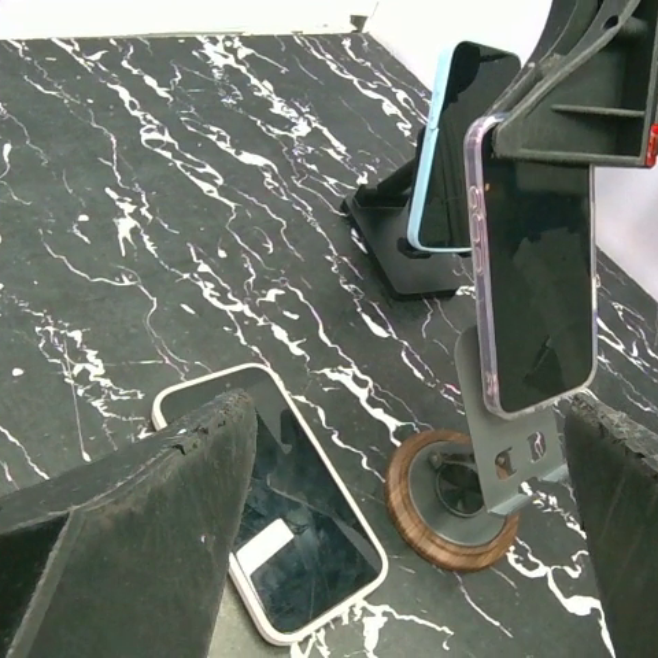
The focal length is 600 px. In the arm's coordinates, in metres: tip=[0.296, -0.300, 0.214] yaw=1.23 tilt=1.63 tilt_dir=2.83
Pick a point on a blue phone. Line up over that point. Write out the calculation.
Blue phone: at (479, 69)
Going straight down, the gripper lands at: (229, 632)
Gap right in the image ≈ 0.061 m
Gap up in the image ≈ 0.326 m
Image right, in the arm's axes = (cos(yaw), sin(yaw)) = (cos(1.23), sin(1.23)) = (0.334, 0.942)
Image up, in the arm's axes = (-sin(yaw), cos(yaw)) = (-0.942, 0.334)
Move = gap right × image right + gap up × image up = 0.061 × (0.334, 0.942) + 0.326 × (-0.942, 0.334) = (-0.287, 0.166) m
Target = tip + move = (0.296, -0.300) + (-0.287, 0.166) = (0.009, -0.134) m
Distance to move = √((-0.287)² + 0.166²) = 0.332 m
Lined up already (within 0.02 m)? 0.332 ≥ 0.02, so no
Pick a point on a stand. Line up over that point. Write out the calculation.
Stand: at (422, 274)
Going straight down, the gripper lands at: (229, 632)
Gap right in the image ≈ 0.096 m
Gap up in the image ≈ 0.290 m
Image right, in the arm's axes = (cos(yaw), sin(yaw)) = (cos(1.23), sin(1.23)) = (0.334, 0.942)
Image up, in the arm's axes = (-sin(yaw), cos(yaw)) = (-0.942, 0.334)
Move = gap right × image right + gap up × image up = 0.096 × (0.334, 0.942) + 0.290 × (-0.942, 0.334) = (-0.241, 0.187) m
Target = tip + move = (0.296, -0.300) + (-0.241, 0.187) = (0.055, -0.113) m
Distance to move = √((-0.241)² + 0.187²) = 0.305 m
Lined up already (within 0.02 m)? 0.305 ≥ 0.02, so no
